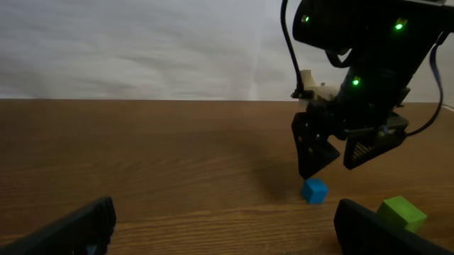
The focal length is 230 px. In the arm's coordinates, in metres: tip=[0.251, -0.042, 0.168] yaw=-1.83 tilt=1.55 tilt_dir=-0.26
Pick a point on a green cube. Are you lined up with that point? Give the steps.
Green cube: pixel (398, 212)
Spot straight below the gripper: below the picture
Error right in the picture ≈ 0.207 m
Error up in the picture ≈ 0.128 m
Picture right, in the arm's axes = (cos(yaw), sin(yaw)) = (cos(-1.83), sin(-1.83)) = (-0.256, -0.967)
Picture up, in the arm's axes = (-sin(yaw), cos(yaw)) = (0.967, -0.256)
Move = error right × picture right + error up × picture up = 0.207 × (-0.256, -0.967) + 0.128 × (0.967, -0.256) = (0.071, -0.233) m
Goal = tip + move = (0.251, -0.042) + (0.071, -0.233) = (0.322, -0.275) m
Distance to move = √(0.071² + (-0.233)²) = 0.244 m
Lined up (within 0.02 m)? 0.244 ≥ 0.02, so no
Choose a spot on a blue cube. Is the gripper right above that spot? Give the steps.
Blue cube: pixel (314, 191)
Spot straight below the gripper: below the picture
Error right in the picture ≈ 0.141 m
Error up in the picture ≈ 0.194 m
Picture right, in the arm's axes = (cos(yaw), sin(yaw)) = (cos(-1.83), sin(-1.83)) = (-0.256, -0.967)
Picture up, in the arm's axes = (-sin(yaw), cos(yaw)) = (0.967, -0.256)
Move = error right × picture right + error up × picture up = 0.141 × (-0.256, -0.967) + 0.194 × (0.967, -0.256) = (0.152, -0.186) m
Goal = tip + move = (0.251, -0.042) + (0.152, -0.186) = (0.403, -0.228) m
Distance to move = √(0.152² + (-0.186)²) = 0.240 m
Lined up (within 0.02 m)? 0.240 ≥ 0.02, so no
